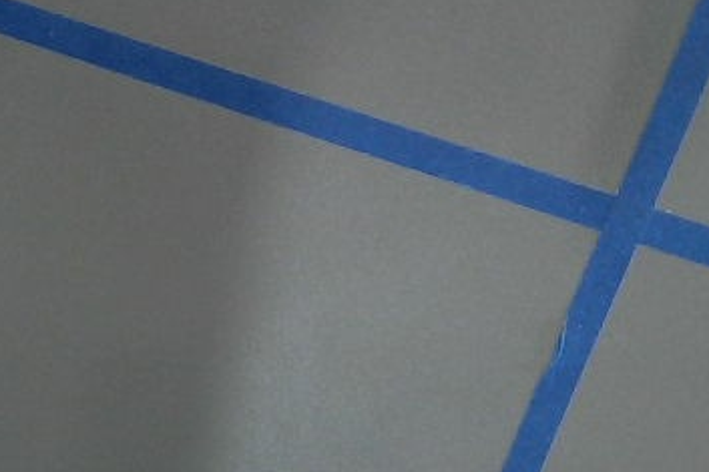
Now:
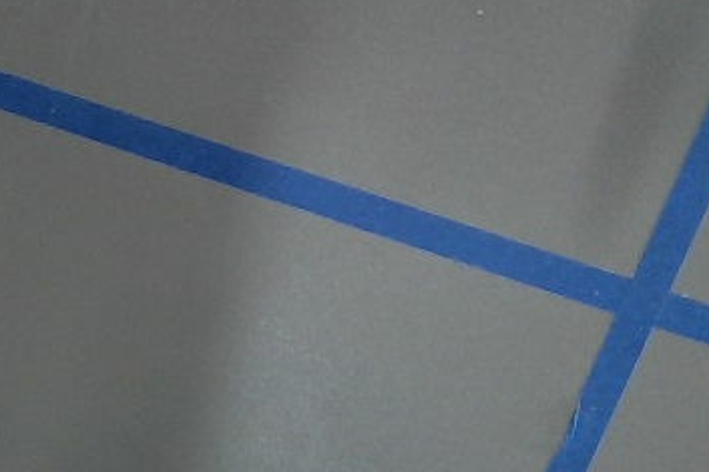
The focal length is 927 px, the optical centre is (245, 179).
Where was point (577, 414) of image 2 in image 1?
[565, 332]
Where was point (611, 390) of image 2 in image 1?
[598, 308]
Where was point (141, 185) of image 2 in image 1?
[138, 108]
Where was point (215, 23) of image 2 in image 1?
out of view
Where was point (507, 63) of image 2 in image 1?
out of view
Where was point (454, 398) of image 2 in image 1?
[445, 318]
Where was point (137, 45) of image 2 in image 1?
out of view
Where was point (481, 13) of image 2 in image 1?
out of view
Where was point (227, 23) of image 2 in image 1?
out of view
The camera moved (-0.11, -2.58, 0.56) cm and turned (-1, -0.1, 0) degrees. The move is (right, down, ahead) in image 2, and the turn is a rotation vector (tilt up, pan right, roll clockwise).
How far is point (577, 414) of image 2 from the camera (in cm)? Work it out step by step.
Same point in image 1: (565, 332)
Lens distortion: small
Without the rotation = (565, 332) rotated by (1, 0.1, 0) degrees = (566, 316)
Disparity in y = 316 - 414 = -98 px
Pixels from centre = 316 - 179 = 137 px
Depth = (focal length × move down - pixels from centre × move ahead) / disparity = (927 × (-2.58) - 137 × 0.56) / (-98) = (-2391.66 - 76.72) / (-98) = -2468.38 / (-98) = 25.2 cm
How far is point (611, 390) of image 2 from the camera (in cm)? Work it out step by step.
Same point in image 1: (598, 308)
Lens distortion: small
Without the rotation = (598, 308) rotated by (1, 0.1, 0) degrees = (599, 292)
Disparity in y = 292 - 390 = -98 px
Pixels from centre = 292 - 179 = 113 px
Depth = (focal length × move down - pixels from centre × move ahead) / disparity = (927 × (-2.58) - 113 × 0.56) / (-98) = (-2391.66 - 63.28) / (-98) = -2454.94 / (-98) = 25.1 cm
